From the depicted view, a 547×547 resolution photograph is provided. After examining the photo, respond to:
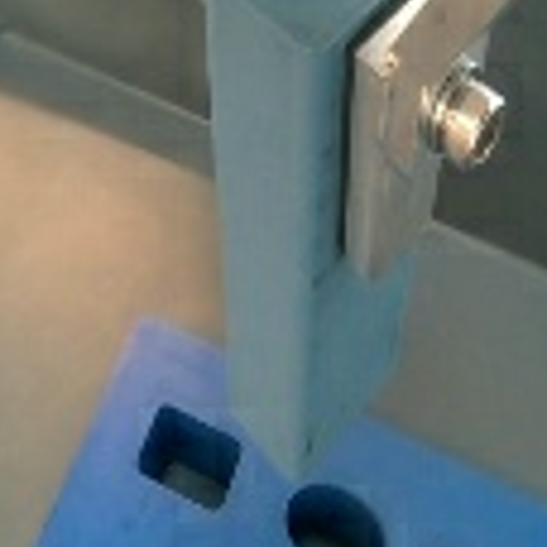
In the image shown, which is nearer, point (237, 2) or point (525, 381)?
point (237, 2)

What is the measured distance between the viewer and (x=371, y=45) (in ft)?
0.39

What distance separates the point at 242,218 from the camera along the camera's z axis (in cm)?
14.9

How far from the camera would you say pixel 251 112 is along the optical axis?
132 mm

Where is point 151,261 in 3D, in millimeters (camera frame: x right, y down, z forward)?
(-73, -5, 448)

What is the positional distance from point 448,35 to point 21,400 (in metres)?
0.35

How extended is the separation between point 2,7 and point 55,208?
131mm

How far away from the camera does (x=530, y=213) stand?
432 millimetres

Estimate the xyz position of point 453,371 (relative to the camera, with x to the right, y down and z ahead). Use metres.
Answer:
(0.102, 0.042, 0.421)

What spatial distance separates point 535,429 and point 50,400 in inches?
10.45

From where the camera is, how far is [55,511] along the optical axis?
1.077 feet

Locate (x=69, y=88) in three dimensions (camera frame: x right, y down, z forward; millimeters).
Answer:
(-137, -92, 509)

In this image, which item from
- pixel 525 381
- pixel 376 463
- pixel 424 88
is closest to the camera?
pixel 424 88

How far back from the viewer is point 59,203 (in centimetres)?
46.6

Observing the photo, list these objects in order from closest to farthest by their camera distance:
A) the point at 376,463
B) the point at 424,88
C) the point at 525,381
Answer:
the point at 424,88 → the point at 376,463 → the point at 525,381

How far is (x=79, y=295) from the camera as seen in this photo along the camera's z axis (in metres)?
0.44

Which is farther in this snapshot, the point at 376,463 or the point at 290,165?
the point at 376,463

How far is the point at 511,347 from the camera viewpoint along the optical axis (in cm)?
42.8

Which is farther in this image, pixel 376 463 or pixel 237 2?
pixel 376 463

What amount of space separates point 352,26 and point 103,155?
0.39 m

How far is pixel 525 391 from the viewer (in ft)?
1.36

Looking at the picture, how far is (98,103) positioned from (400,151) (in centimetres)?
40.9

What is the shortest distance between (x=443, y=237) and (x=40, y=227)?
0.807 feet
